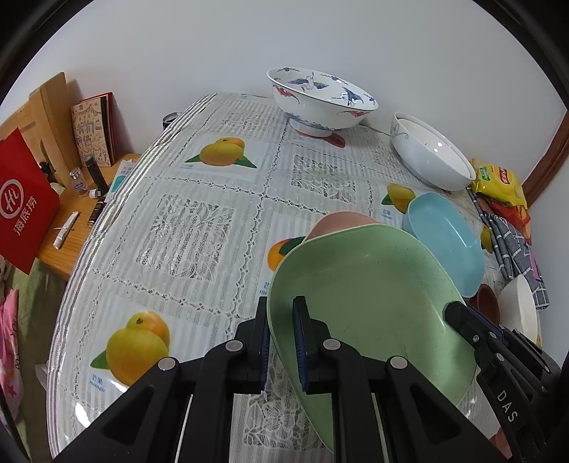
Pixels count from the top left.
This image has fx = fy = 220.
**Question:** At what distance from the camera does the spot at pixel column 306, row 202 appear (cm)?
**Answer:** It's 22.6 cm away.

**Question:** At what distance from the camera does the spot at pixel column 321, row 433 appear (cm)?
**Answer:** It's 8.1 cm away.

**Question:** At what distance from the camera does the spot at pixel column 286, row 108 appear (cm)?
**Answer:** It's 26.2 cm away.

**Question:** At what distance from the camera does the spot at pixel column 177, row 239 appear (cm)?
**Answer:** It's 18.0 cm away.

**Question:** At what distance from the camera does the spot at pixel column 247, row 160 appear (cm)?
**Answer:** It's 24.8 cm away.

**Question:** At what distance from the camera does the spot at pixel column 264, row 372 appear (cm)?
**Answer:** It's 7.1 cm away.

